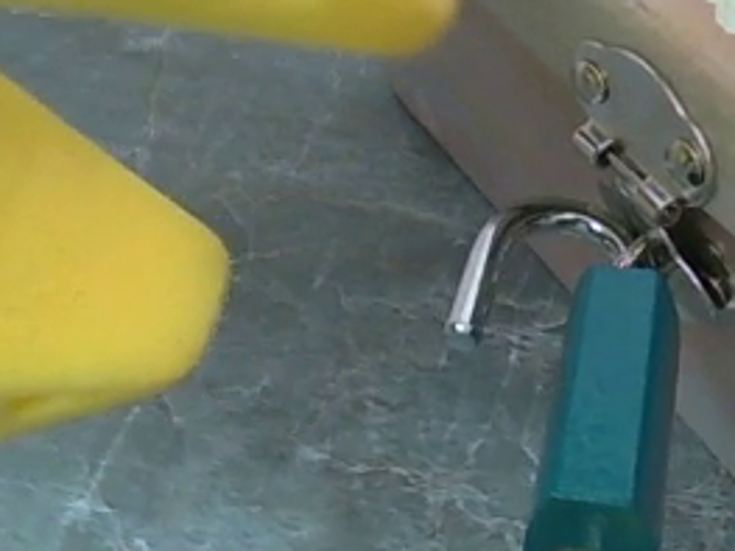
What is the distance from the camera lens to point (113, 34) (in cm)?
27.4

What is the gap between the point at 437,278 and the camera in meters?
0.200

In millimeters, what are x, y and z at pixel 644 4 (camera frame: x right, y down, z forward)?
(27, -27, 104)

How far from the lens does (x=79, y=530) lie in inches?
7.48

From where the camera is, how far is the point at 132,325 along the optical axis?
0.103 metres

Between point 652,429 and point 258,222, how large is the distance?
13.7cm

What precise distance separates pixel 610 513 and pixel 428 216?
0.125 m

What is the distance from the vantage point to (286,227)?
0.219 meters

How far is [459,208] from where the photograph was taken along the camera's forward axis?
20.9 centimetres

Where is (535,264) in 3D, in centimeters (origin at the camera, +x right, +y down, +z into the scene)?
(3.0, -0.2, 19.5)

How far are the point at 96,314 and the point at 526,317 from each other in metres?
0.100

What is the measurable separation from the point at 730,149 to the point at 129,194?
5.7cm

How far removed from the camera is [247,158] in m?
0.234

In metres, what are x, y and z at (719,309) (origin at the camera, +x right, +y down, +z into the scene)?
(0.040, 0.004, 0.120)

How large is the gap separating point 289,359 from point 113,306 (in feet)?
0.316

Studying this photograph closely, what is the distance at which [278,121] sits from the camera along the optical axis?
238mm

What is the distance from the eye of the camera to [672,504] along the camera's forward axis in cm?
15.9
